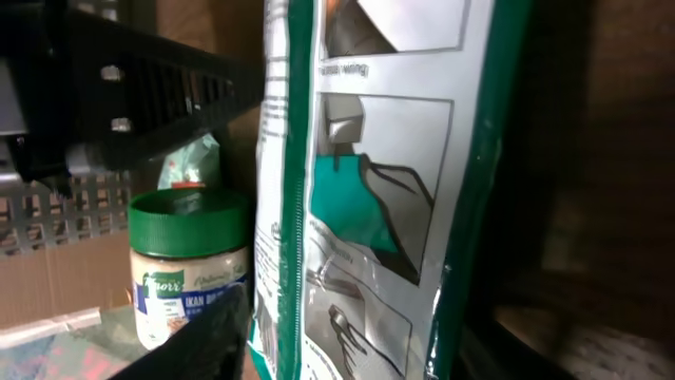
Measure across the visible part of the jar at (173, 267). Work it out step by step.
True span ~ 6.0 cm
Edge pixels: (132, 270), (247, 264)
Apparent span = sqrt((247 - 132)**2 + (270 - 264)**2) = 115 px
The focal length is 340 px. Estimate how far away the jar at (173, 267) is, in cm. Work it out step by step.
Depth = focal length * true span / apparent span = 340 * 6.0 / 115 = 17.7 cm
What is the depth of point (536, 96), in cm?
7.0
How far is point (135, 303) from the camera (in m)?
0.190
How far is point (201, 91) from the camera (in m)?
0.153
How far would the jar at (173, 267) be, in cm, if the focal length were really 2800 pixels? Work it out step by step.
Depth = focal length * true span / apparent span = 2800 * 6.0 / 115 = 146.1 cm
